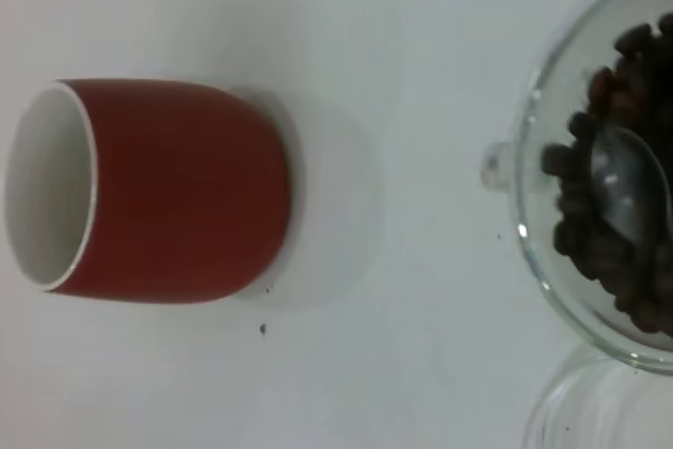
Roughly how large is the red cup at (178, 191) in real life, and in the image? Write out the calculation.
Real span ≈ 11.4 cm
Opposite edges: (5, 184), (289, 197)
Span in pixels = √((289 − 5)² + (197 − 184)²) = 284 px
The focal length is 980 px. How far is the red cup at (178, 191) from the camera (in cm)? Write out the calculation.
Distance from the camera = focal length × real span / span in pixels = 980 × 11.4 / 284 = 39.3 cm
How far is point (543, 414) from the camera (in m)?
0.318
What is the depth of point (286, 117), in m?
0.412
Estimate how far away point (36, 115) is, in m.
0.395
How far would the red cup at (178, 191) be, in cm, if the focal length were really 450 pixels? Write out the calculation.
Distance from the camera = focal length × real span / span in pixels = 450 × 11.4 / 284 = 18.1 cm
